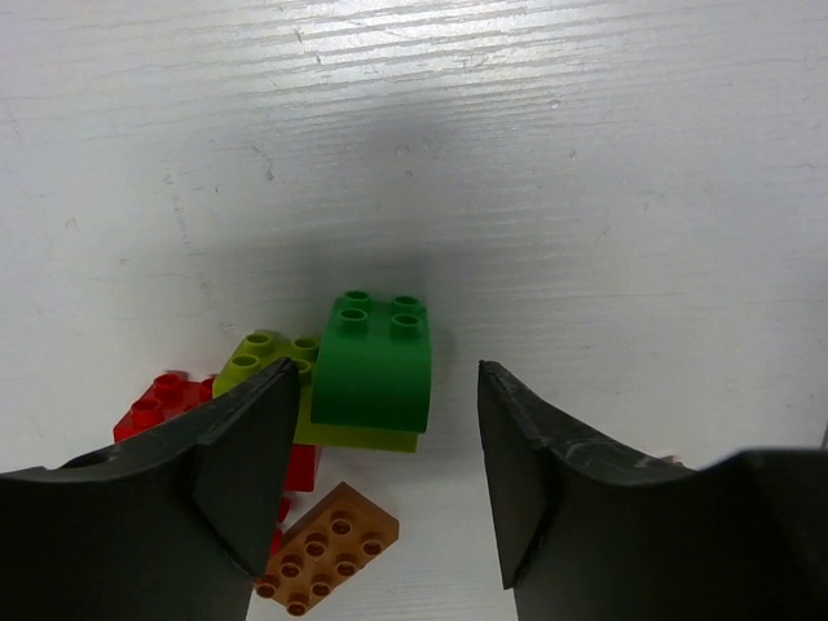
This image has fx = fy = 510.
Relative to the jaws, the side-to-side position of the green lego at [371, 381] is 0.3 centimetres to the left.
